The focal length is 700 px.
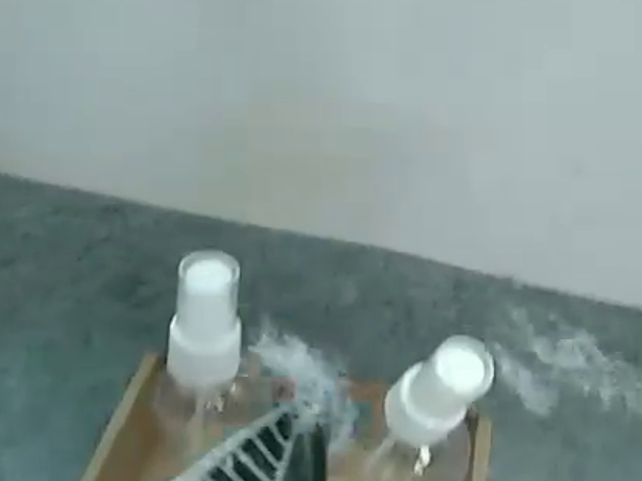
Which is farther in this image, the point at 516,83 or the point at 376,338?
the point at 376,338

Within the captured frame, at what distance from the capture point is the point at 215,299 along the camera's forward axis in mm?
214

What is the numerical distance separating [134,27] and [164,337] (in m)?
0.152

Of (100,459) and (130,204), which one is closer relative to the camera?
(100,459)

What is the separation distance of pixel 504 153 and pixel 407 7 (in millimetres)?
85

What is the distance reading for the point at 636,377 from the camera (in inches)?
13.84

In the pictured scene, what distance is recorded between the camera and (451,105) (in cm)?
32.2

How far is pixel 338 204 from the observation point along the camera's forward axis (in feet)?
1.287

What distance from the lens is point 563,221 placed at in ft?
1.158

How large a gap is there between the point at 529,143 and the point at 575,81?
0.131 feet

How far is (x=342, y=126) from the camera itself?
35.1 cm

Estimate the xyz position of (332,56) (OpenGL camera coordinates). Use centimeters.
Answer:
(0.6, 8.3, -32.2)

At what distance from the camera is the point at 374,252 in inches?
16.01

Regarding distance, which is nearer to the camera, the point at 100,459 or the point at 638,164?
the point at 100,459

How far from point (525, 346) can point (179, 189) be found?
0.215 m

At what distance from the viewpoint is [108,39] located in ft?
1.164

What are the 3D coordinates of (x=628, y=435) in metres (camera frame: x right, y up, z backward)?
(0.151, -0.096, -0.330)
